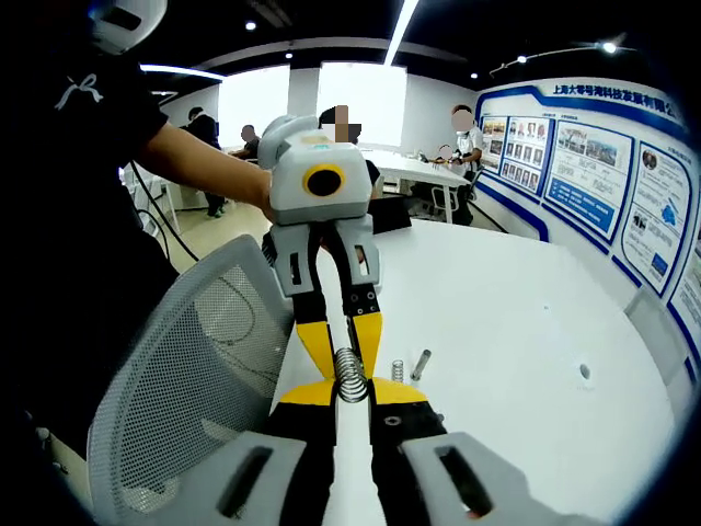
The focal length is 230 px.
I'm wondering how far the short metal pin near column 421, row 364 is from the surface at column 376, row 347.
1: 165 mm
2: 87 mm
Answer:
1
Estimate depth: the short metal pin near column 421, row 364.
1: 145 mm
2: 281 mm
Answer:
2
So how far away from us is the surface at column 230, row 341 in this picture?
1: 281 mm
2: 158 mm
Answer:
1
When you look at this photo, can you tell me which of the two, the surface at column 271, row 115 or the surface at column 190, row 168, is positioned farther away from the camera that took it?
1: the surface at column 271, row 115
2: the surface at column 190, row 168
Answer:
1
